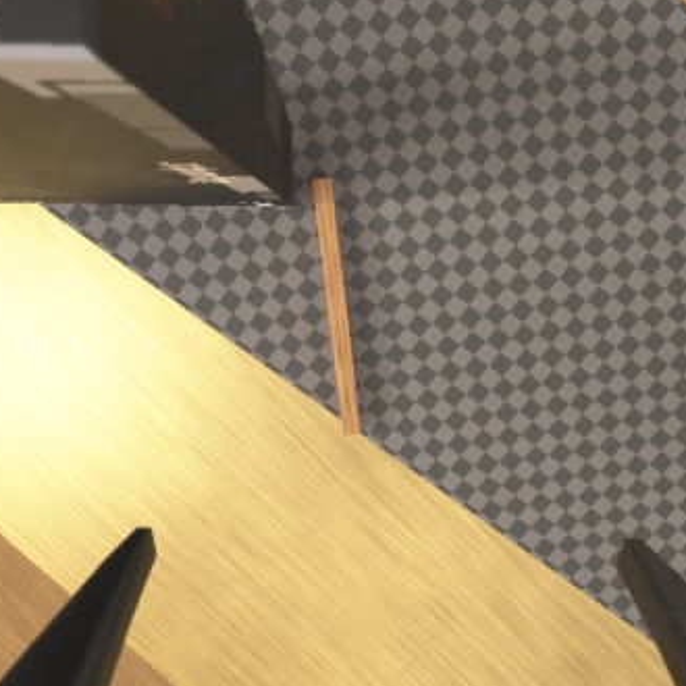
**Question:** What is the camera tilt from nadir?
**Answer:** 10°

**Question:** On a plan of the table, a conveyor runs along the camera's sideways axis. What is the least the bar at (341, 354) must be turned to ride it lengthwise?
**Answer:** 83°

